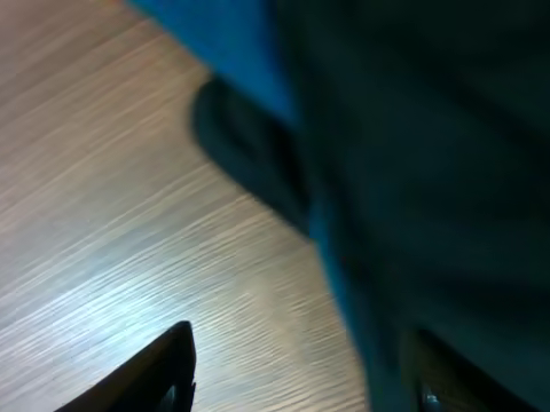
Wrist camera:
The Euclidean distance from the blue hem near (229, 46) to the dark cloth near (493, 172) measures 13.5 cm.
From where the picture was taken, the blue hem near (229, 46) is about 18.5 cm away.
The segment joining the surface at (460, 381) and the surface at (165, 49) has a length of 22.9 cm.
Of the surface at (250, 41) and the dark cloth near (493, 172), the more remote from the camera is the surface at (250, 41).
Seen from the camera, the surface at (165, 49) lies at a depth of 22.8 cm.
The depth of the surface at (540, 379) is 14.1 cm.
